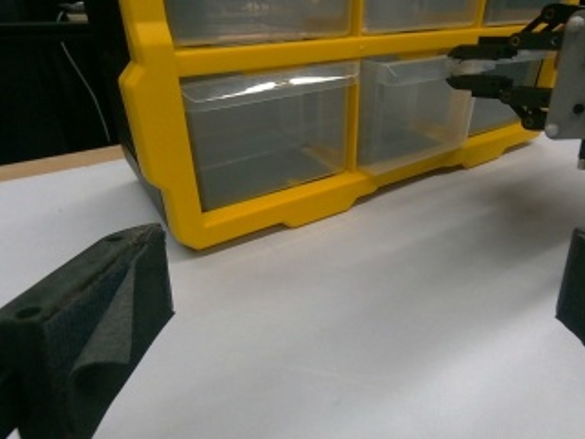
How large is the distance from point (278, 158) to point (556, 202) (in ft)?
0.756

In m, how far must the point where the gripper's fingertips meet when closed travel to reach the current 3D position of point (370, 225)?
0.177

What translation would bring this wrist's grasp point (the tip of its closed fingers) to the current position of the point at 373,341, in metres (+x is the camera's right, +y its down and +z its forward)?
(0.022, 0.052, 0.081)

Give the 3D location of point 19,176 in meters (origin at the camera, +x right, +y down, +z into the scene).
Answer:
(-0.247, -0.039, 0.378)

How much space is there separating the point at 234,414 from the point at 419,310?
108mm

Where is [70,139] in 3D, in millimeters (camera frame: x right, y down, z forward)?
(-787, -284, 1475)

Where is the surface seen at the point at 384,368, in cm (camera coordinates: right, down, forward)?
(4.3, 6.8, 17.9)

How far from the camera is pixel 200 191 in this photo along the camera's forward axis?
0.248 meters

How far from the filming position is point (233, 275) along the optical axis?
0.795 ft

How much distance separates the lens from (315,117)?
26.8cm

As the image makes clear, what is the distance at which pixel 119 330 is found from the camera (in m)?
0.078

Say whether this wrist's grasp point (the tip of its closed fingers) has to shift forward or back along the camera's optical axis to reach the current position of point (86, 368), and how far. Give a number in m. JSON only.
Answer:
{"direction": "back", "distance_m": 0.042}

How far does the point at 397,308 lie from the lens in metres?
0.212

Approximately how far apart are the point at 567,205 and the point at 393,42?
0.192m

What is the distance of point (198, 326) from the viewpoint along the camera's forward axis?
20.7 cm

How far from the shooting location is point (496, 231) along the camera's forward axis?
0.274m

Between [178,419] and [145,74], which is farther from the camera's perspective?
[145,74]

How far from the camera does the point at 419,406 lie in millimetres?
161

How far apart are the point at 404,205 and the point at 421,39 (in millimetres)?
123

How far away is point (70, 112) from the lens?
4.712 ft

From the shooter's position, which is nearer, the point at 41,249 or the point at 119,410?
the point at 119,410

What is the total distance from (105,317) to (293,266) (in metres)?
0.177

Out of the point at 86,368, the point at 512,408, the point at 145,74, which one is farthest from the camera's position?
the point at 145,74

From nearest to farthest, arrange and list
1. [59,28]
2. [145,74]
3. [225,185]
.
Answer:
[145,74] < [225,185] < [59,28]

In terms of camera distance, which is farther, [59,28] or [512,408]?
[59,28]

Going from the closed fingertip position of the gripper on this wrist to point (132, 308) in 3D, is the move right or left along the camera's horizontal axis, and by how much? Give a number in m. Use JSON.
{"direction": "left", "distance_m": 0.051}

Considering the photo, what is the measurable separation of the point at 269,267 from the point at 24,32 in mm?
1021
